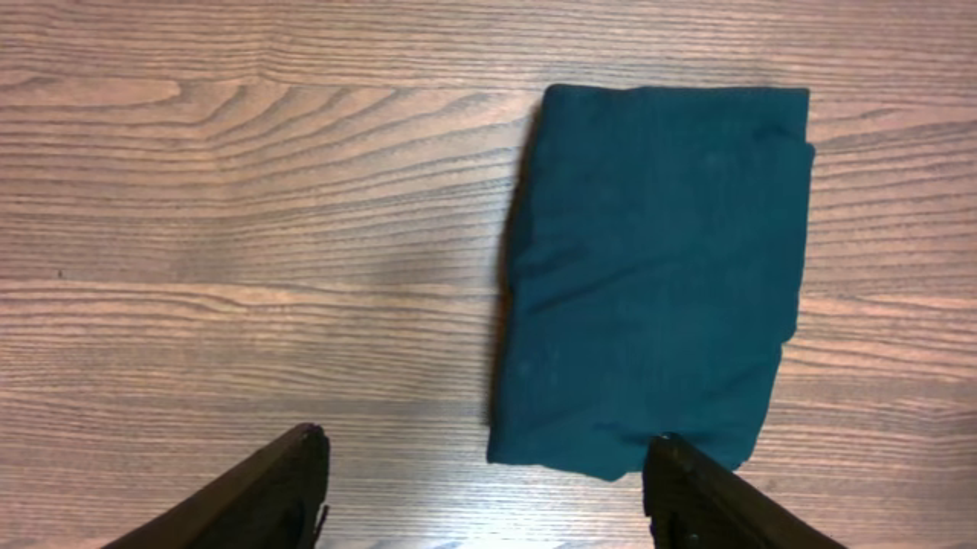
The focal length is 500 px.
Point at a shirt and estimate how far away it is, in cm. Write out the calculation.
Pixel: (657, 275)
Edges: (634, 471), (672, 89)
Size in pixels = sqrt((672 - 634)^2 + (471 - 89)^2) = 384 px
Physical size: about 22.0 cm
Depth = focal length * physical size / size in pixels = 500 * 22.0 / 384 = 28.6 cm
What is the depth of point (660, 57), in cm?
30.6
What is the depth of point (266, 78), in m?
0.30
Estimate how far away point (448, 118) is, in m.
0.30
